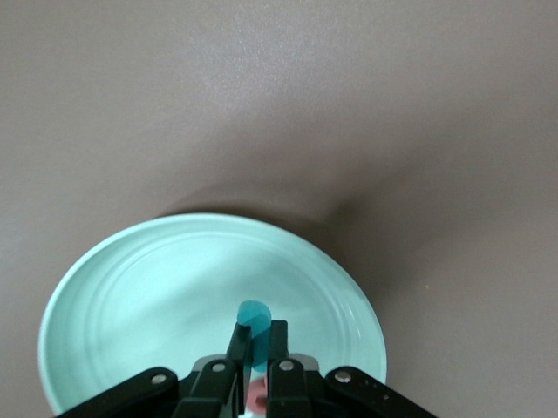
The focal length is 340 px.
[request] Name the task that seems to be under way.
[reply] Possibly placing or picking up something at a plate.
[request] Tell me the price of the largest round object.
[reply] Can't tell from the photo.
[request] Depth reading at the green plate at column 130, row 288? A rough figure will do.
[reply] ~0.20 metres
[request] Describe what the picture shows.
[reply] A black gripper is over a pale turquoise plate on a plain grayish-brown surface, with a blue rounded piece and a bit of something pink visible at its jaws.
